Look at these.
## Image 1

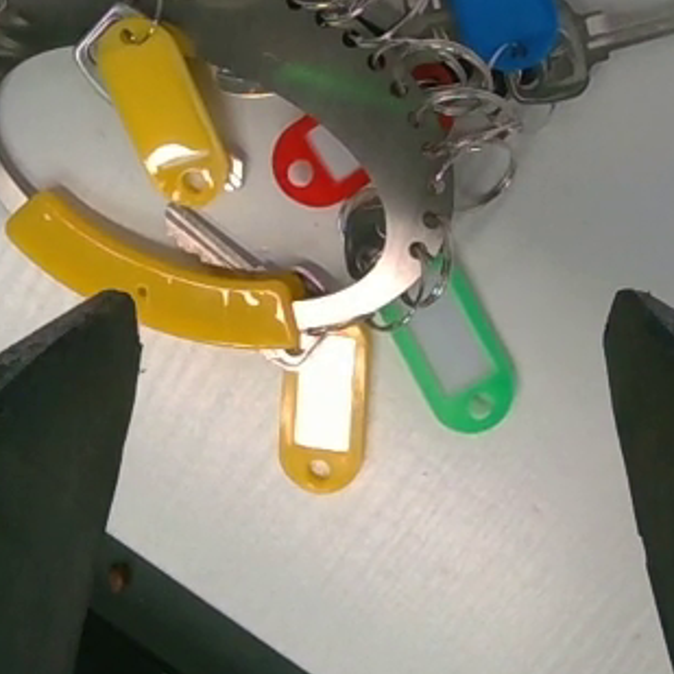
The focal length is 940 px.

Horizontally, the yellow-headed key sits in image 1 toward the left.
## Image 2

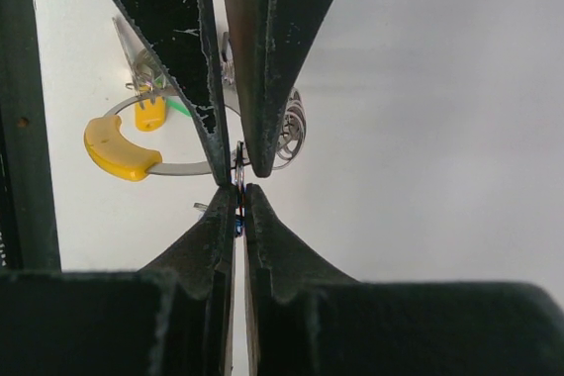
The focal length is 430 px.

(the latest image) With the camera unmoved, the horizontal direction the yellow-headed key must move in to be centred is right.
